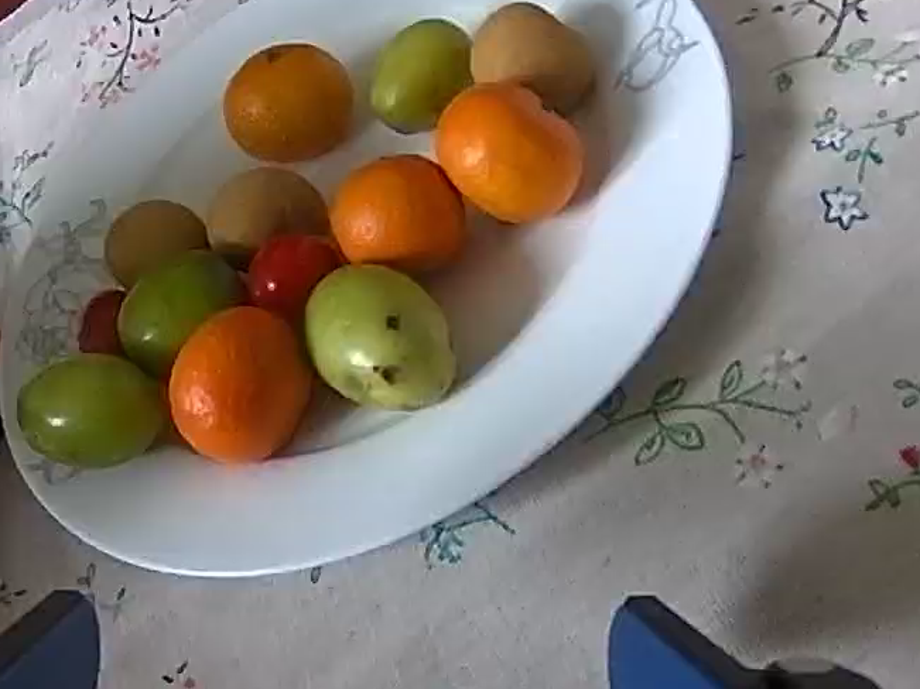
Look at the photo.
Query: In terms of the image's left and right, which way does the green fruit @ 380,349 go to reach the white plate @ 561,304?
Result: Right.
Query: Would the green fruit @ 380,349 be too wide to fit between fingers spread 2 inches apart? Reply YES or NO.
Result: NO.
